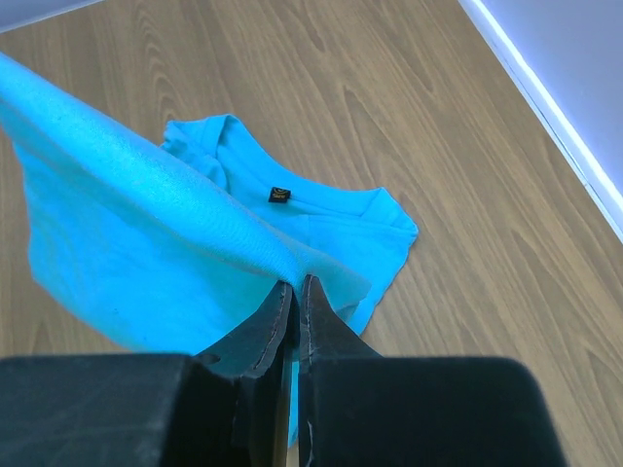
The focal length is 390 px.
What's the range from the camera to point (349, 77)? No need to be exact. roughly 37 cm
Checking: how far is point (200, 214) from point (160, 180)? No need to be exact. roughly 2 cm
For this image, determine the depth of point (200, 214). No need to be exact. roughly 14 cm
camera to point (302, 192) distance pls
No need to be exact. roughly 33 cm
the depth at point (225, 399)? No need to be exact. roughly 5 cm
